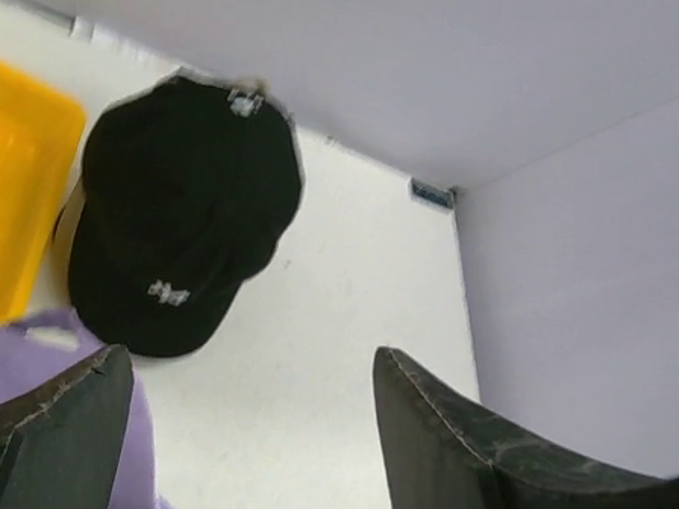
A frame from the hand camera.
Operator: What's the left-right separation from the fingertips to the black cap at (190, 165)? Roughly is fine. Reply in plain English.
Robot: Close to 6 cm left.
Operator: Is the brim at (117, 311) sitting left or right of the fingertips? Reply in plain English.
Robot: Left, judging by the image.
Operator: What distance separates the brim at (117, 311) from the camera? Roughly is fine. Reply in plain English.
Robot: It's 55 cm away.
